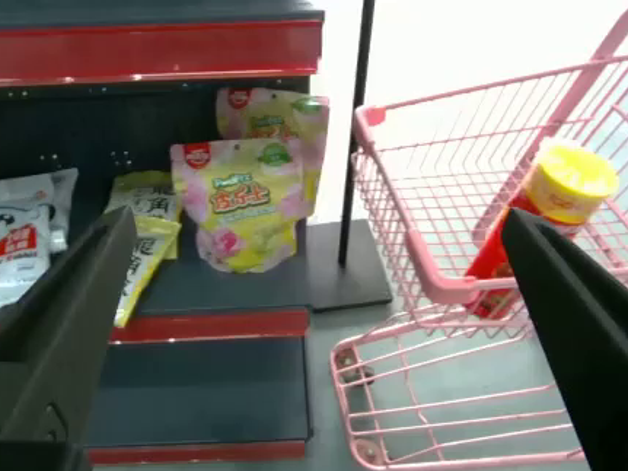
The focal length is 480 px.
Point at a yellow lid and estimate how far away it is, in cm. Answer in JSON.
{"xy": [574, 180], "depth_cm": 41.3}
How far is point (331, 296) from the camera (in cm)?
127.0
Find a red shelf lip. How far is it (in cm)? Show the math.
Pixel: (267, 48)
Edge pixels: (67, 28), (69, 83)
Span in pixels = √((69 - 67)² + (83 - 28)²) = 55 px
Physical span ≈ 4.0 cm
Depth = focal length × physical span / span in pixels = 480 × 4.0 / 55 = 34.9 cm
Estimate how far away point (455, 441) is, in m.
1.026
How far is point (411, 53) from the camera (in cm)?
223.9
